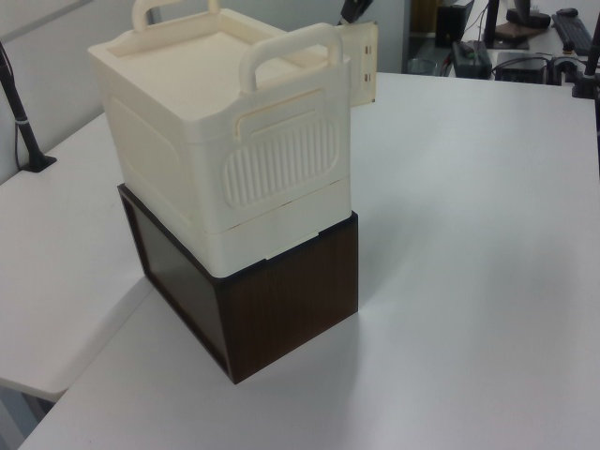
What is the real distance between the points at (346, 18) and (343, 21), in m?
0.009
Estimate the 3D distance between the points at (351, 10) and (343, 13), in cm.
2.5
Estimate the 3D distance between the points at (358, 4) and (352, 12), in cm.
2.6
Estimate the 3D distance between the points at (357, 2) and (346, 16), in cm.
5.4
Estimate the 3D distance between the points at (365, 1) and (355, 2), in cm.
4.2
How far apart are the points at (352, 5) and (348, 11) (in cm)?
3.7
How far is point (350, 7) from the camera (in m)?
1.00
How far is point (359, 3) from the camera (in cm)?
98.3
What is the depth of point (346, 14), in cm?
103.1
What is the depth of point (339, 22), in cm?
106.8
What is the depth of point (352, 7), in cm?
100.5
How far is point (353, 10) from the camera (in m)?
1.00
